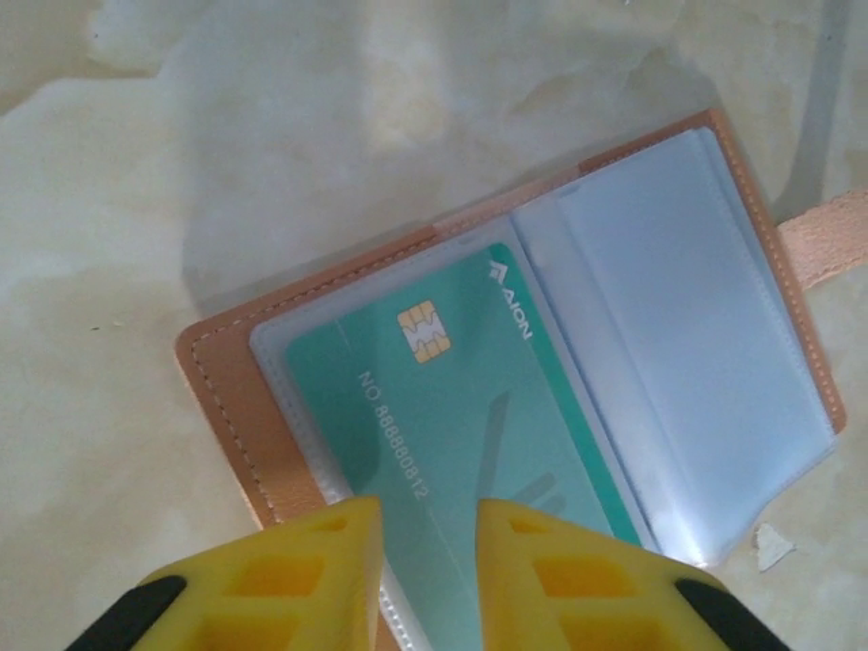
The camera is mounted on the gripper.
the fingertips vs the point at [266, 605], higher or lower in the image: higher
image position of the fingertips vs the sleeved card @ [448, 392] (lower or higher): lower
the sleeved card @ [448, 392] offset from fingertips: right: 0 cm, up: 1 cm, forward: 2 cm
